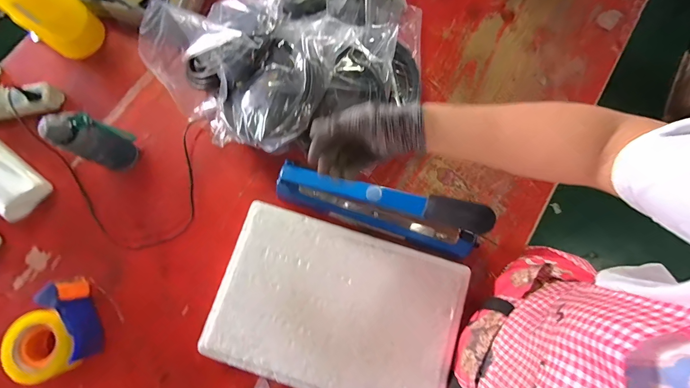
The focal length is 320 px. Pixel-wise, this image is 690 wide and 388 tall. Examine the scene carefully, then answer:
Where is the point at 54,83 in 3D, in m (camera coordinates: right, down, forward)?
(-0.659, -0.251, 0.715)

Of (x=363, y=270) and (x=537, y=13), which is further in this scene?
(x=537, y=13)

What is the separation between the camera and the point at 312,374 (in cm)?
53.6

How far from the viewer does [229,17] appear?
25.63 inches

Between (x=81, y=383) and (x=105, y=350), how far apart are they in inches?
2.39

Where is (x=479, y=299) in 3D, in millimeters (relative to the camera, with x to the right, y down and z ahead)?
(260, 204, 614)

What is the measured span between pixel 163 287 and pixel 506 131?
65.0 centimetres

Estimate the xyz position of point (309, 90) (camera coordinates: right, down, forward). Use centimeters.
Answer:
(-6.4, -18.5, 56.1)

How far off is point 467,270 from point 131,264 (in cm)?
64.5

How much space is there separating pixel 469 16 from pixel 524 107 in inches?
21.36

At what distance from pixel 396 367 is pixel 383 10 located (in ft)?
2.36

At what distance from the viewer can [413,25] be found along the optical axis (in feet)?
2.35

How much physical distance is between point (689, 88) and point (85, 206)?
2.05 metres

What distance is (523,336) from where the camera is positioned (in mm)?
385

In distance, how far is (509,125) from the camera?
33.6cm

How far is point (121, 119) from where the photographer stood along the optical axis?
69.5 cm

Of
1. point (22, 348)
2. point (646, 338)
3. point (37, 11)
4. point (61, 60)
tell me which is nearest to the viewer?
point (646, 338)

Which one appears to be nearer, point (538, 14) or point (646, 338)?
point (646, 338)

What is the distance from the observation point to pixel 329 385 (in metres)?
0.53

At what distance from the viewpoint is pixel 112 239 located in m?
0.64

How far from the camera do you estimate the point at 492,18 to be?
0.74 metres

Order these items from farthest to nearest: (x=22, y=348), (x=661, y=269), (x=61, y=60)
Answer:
(x=61, y=60) → (x=22, y=348) → (x=661, y=269)

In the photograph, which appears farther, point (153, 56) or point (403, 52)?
point (403, 52)
